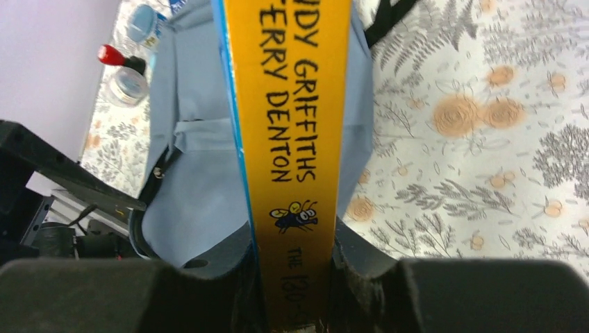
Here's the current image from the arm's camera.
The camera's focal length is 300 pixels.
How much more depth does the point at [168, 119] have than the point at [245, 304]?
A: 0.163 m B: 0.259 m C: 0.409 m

C

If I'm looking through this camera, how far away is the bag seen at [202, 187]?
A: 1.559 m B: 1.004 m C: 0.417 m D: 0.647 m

C

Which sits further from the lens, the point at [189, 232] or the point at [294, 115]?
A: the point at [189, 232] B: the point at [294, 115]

A

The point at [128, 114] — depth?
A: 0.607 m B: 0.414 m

A

